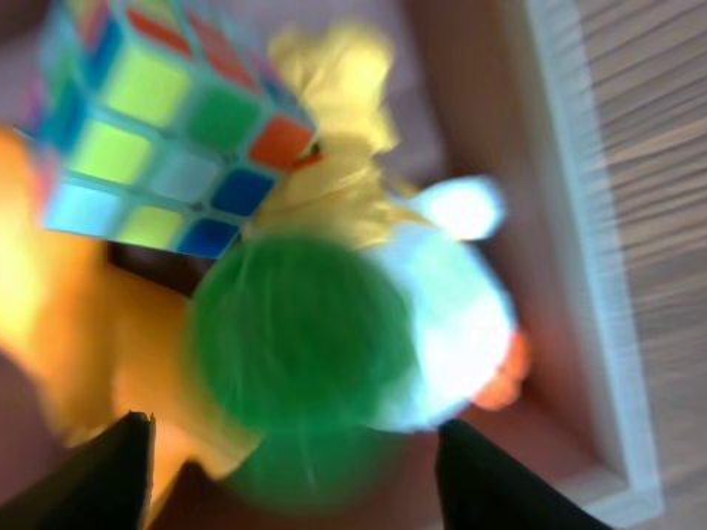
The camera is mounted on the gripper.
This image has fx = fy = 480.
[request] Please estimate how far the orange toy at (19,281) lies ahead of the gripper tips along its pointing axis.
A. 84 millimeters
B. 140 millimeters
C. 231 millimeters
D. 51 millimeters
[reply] D
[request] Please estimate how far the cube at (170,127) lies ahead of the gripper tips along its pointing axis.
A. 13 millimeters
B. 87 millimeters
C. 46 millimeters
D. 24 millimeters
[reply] C
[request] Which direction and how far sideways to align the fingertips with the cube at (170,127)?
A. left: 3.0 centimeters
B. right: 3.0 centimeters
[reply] A
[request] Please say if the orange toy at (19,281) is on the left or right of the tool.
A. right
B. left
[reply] B
